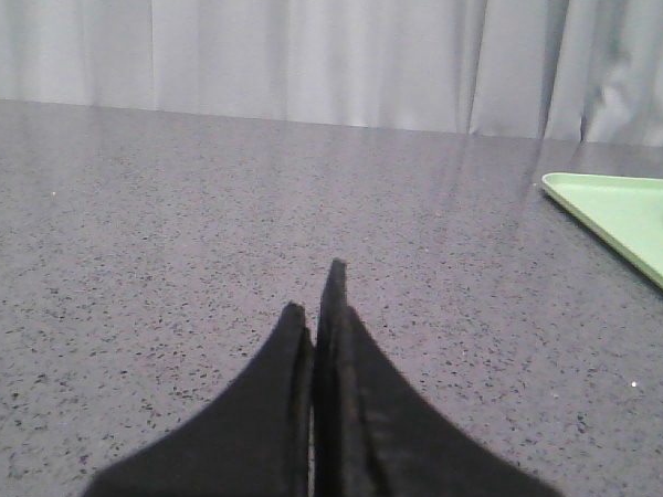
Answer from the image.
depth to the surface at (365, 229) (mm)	420
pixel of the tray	(622, 217)
